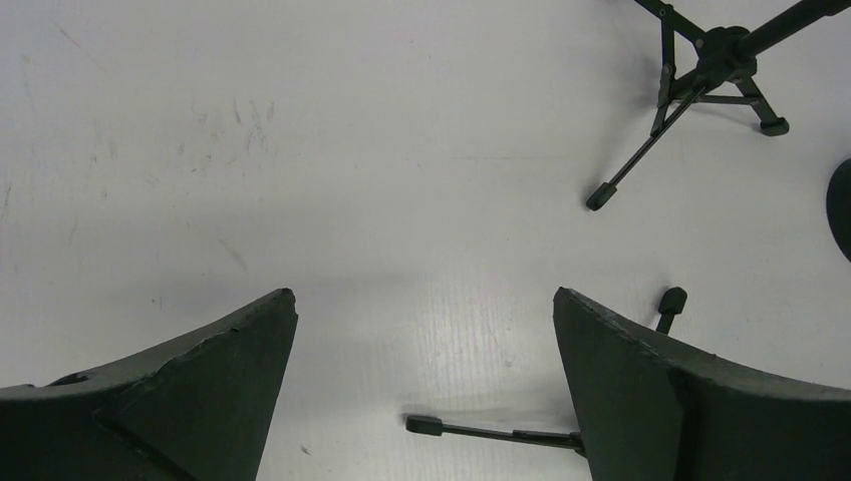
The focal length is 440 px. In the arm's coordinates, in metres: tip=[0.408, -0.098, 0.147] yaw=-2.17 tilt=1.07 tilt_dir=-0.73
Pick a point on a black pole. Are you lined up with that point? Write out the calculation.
Black pole: pixel (778, 30)
Going straight down, the gripper lands at: (382, 309)
Offset right in the picture ≈ 0.206 m
Offset up in the picture ≈ 0.155 m
Picture right, in the arm's axes = (cos(yaw), sin(yaw)) = (cos(-2.17), sin(-2.17)) = (-0.564, -0.826)
Picture up, in the arm's axes = (-sin(yaw), cos(yaw)) = (0.826, -0.564)
Move = offset right × picture right + offset up × picture up = 0.206 × (-0.564, -0.826) + 0.155 × (0.826, -0.564) = (0.012, -0.258) m
Goal = tip + move = (0.408, -0.098) + (0.012, -0.258) = (0.420, -0.356) m
Length of the move = √(0.012² + (-0.258)²) = 0.258 m
Lined up (within 0.02 m)? 0.258 ≥ 0.02, so no
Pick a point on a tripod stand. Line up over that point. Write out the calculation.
Tripod stand: pixel (728, 45)
Going straight down, the gripper lands at: (382, 309)
Offset right in the picture ≈ 0.200 m
Offset up in the picture ≈ 0.162 m
Picture right, in the arm's axes = (cos(yaw), sin(yaw)) = (cos(-2.17), sin(-2.17)) = (-0.564, -0.826)
Picture up, in the arm's axes = (-sin(yaw), cos(yaw)) = (0.826, -0.564)
Move = offset right × picture right + offset up × picture up = 0.200 × (-0.564, -0.826) + 0.162 × (0.826, -0.564) = (0.021, -0.257) m
Goal = tip + move = (0.408, -0.098) + (0.021, -0.257) = (0.429, -0.355) m
Length of the move = √(0.021² + (-0.257)²) = 0.258 m
Lined up before the move (within 0.02 m)? 0.258 ≥ 0.02, so no
